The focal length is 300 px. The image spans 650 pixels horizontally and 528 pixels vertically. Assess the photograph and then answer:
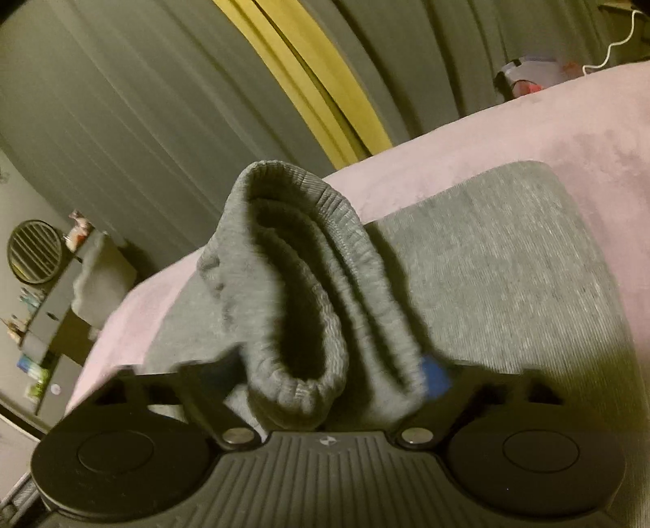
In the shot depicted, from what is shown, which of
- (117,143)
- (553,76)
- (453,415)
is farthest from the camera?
(117,143)

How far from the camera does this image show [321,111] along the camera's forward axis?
905mm

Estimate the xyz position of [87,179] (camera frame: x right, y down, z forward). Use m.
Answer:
(-1.223, -0.489, 1.073)

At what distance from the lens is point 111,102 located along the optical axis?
2.704ft

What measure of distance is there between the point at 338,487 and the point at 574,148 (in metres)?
0.348

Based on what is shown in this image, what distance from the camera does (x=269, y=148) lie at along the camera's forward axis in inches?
39.77

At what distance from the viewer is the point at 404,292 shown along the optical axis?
188mm

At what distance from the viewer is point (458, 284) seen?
0.167 m

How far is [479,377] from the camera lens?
8.1 centimetres

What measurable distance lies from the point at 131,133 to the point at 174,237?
56.2 centimetres

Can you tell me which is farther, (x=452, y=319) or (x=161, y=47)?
(x=161, y=47)

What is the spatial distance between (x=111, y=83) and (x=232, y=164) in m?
0.676

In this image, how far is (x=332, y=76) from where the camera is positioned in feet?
2.682

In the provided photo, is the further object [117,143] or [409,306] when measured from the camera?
[117,143]

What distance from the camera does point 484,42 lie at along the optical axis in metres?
0.678

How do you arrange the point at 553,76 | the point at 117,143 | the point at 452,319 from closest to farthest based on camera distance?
the point at 452,319
the point at 553,76
the point at 117,143

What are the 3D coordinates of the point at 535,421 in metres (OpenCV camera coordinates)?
(0.047, 0.033, 0.053)

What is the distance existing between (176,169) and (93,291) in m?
0.694

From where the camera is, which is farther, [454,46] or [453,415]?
[454,46]

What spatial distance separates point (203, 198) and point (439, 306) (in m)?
1.227

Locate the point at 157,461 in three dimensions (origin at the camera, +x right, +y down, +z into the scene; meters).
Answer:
(-0.034, 0.036, 0.044)

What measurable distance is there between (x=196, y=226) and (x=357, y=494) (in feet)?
4.638

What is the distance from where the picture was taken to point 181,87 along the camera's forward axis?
2.691 ft
